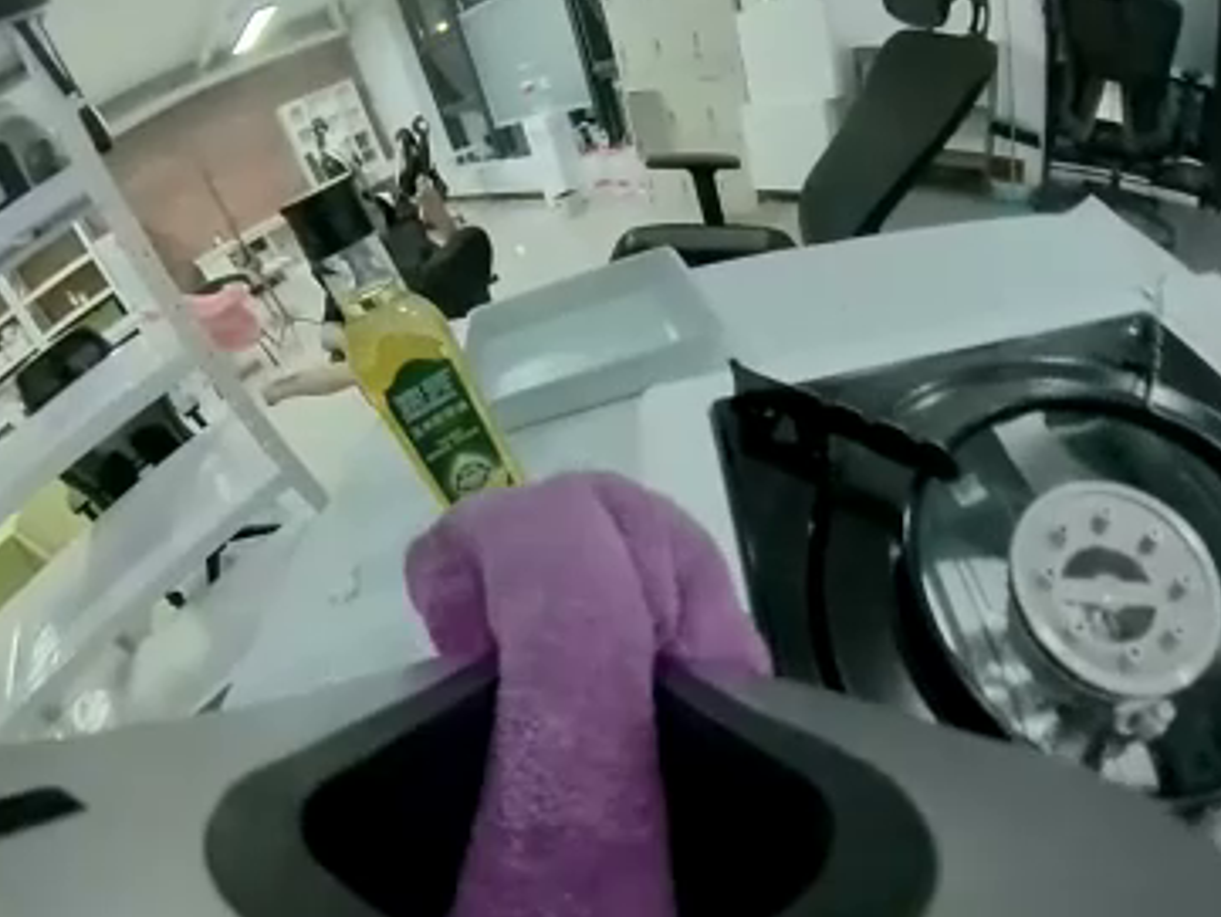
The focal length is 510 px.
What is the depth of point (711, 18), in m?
2.34
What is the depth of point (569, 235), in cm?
362.0
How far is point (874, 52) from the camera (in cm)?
214.3
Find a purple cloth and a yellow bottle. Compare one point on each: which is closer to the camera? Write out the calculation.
Purple cloth: at (583, 576), depth: about 9.4 cm
Yellow bottle: at (410, 367), depth: about 21.6 cm
Compare the depths: 9.4 < 21.6
Closer to the camera: purple cloth
